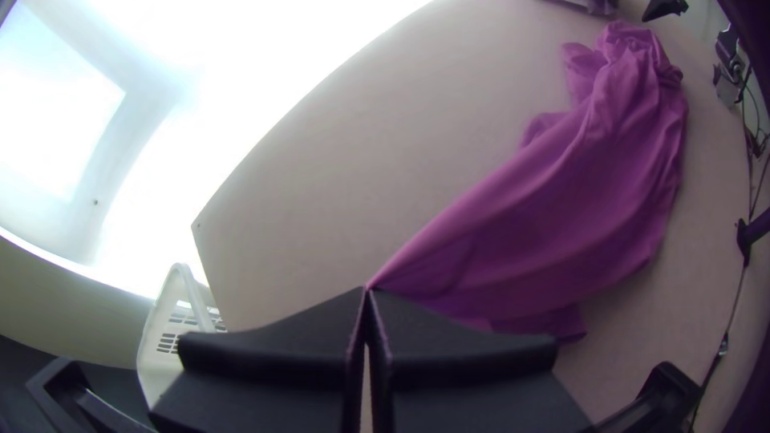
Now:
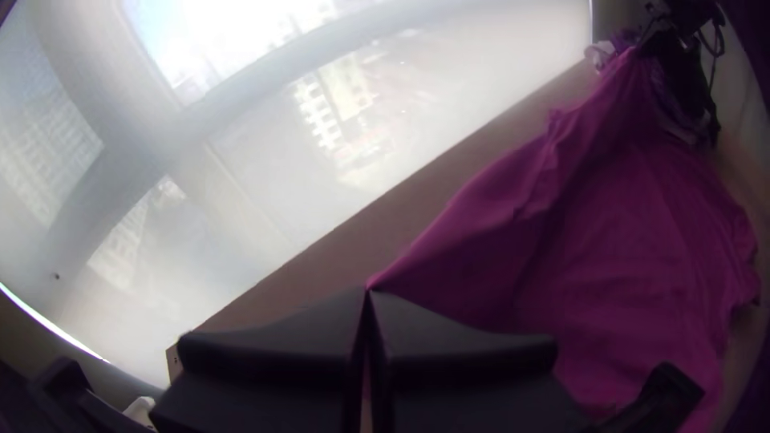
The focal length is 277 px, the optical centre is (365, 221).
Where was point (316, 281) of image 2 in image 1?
[294, 127]
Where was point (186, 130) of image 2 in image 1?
[194, 61]
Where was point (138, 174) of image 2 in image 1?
[162, 98]
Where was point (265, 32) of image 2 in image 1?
out of view
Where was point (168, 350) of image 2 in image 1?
[192, 223]
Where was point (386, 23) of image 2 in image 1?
out of view
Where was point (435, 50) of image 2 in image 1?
out of view
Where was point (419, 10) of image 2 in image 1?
out of view
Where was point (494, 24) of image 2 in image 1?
out of view
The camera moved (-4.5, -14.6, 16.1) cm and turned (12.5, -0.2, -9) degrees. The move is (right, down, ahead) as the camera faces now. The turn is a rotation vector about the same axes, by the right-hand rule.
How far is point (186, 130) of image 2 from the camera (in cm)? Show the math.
Match in image 1: (194, 61)
Lens distortion: too large to triangulate
Depth ≈ 30.5 cm
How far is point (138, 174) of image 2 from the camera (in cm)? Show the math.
Match in image 1: (162, 98)
Lens distortion: too large to triangulate
Depth ≈ 29.3 cm
